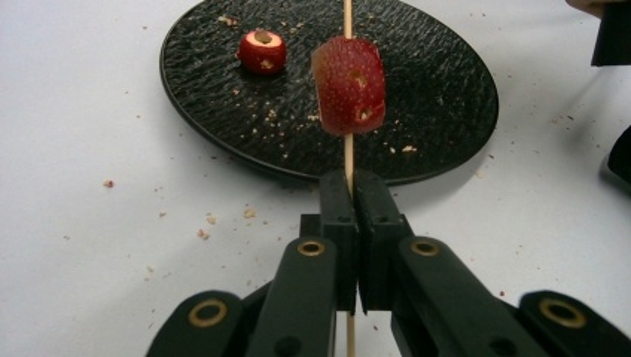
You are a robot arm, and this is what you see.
Camera distance of the black plate?
The black plate has a depth from the camera of 17.7 cm.
What's the grasp width for the fruit seen at [261, 54]?
A gripper closing on the fruit seen at [261, 54] needs an opening of about 2.7 cm.
